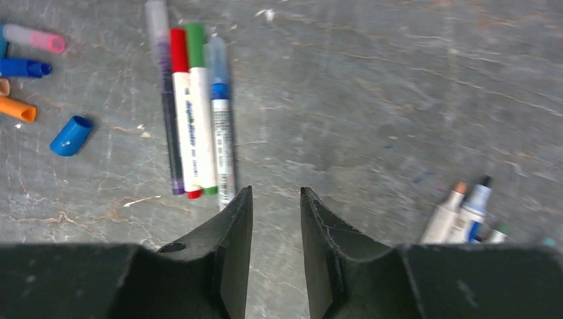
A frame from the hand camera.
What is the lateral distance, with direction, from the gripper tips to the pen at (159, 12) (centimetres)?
Looks like 8.4 centimetres to the left.
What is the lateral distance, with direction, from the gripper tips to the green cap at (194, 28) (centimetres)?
Looks like 5.8 centimetres to the left.
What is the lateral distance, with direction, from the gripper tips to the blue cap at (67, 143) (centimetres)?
Looks like 15.9 centimetres to the left.
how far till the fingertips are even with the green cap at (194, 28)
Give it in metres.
0.115 metres or so.
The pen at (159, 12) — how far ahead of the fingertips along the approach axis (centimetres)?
Something like 12.6 centimetres.
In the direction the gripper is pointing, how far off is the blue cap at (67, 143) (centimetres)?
6.4 centimetres.
